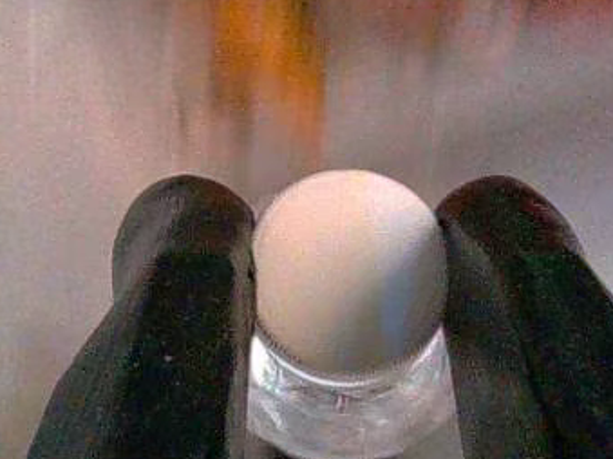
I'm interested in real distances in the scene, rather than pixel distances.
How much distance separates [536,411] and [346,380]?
3.3cm

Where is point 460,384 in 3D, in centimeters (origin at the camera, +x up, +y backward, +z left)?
(-1.9, -9.4, -1.9)

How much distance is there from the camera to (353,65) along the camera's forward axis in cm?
38.9

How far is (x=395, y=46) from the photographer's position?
0.386 metres

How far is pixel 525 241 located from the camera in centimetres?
8.2

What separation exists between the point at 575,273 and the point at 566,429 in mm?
18

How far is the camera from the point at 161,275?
74 millimetres

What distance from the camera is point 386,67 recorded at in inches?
15.45

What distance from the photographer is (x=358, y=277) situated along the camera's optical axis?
96 millimetres

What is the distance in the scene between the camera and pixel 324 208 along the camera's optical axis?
98 millimetres

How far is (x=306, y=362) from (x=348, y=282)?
0.011 metres

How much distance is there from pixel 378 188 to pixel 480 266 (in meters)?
0.021

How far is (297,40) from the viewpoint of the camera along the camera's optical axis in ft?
1.214

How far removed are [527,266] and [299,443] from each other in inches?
2.14

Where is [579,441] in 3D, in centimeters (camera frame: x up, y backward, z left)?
(-1.7, -6.0, -2.2)

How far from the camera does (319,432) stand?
115mm

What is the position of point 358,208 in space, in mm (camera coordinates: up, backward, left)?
(3, -99, -7)
